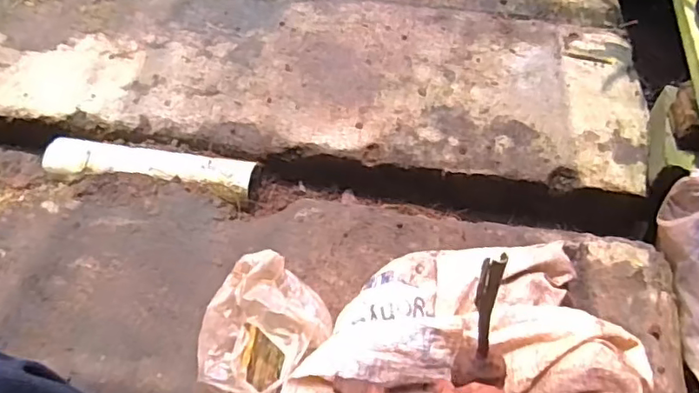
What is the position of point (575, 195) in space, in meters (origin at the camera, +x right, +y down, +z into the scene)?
(0.422, -0.003, 0.997)

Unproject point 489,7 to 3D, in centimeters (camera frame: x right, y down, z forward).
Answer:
(32.8, -44.1, 124.6)

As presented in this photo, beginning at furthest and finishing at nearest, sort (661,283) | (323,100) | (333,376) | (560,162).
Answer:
(323,100), (560,162), (661,283), (333,376)

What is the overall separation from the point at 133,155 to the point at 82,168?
88 millimetres

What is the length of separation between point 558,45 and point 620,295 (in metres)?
0.582

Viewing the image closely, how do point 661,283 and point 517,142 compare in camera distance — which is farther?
point 517,142

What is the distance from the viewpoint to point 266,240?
93.8 cm

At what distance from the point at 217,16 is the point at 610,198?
915 mm

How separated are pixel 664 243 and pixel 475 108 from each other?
0.414 meters

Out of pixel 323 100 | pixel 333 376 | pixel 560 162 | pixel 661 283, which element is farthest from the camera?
pixel 323 100

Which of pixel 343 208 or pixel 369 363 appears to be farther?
pixel 343 208

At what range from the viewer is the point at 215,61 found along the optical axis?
3.871 feet

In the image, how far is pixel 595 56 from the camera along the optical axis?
44.48 inches

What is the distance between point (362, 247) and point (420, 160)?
208 mm

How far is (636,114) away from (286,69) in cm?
70.6

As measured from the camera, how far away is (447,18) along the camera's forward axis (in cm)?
122.4

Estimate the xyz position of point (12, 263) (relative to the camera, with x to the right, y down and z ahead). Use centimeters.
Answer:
(-52.3, 10.1, 93.4)

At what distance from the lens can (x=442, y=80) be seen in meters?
1.108

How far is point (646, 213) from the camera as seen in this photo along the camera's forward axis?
942 mm

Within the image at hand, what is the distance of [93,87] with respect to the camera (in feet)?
3.789

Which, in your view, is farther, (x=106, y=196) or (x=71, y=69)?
(x=71, y=69)

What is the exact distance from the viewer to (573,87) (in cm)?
107.9

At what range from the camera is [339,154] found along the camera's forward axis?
1.040 metres
